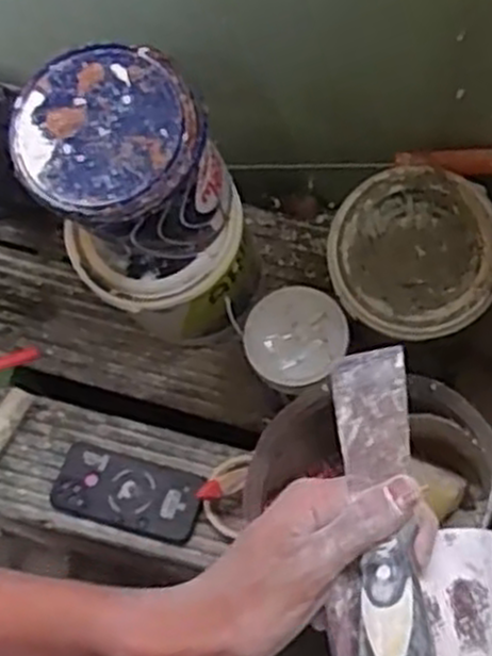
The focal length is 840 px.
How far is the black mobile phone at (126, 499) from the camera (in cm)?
96.1
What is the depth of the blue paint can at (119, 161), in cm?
77.4
